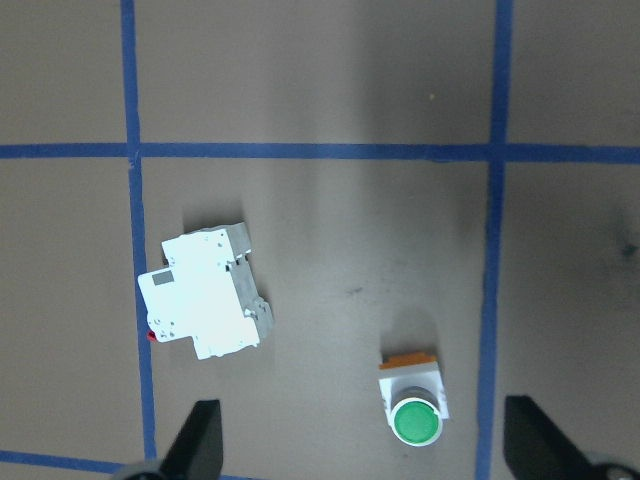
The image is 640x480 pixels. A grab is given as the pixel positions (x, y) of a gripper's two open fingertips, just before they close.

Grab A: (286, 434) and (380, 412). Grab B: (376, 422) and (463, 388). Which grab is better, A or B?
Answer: B

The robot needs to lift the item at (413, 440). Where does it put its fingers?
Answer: [[366, 402], [462, 384]]

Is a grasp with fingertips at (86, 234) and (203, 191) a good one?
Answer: No

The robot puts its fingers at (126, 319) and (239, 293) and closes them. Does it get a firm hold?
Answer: No

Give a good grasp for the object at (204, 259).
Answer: [[170, 346], [287, 322]]

